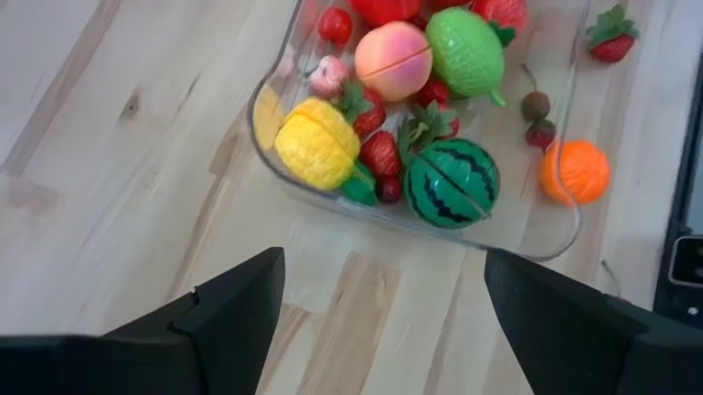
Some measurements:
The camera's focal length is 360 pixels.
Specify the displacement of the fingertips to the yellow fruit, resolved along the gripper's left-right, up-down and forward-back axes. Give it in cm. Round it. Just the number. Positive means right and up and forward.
-3, 1, 11
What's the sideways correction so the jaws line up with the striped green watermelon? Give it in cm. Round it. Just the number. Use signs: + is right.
5
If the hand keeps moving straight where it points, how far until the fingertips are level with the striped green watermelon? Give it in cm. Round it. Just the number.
12
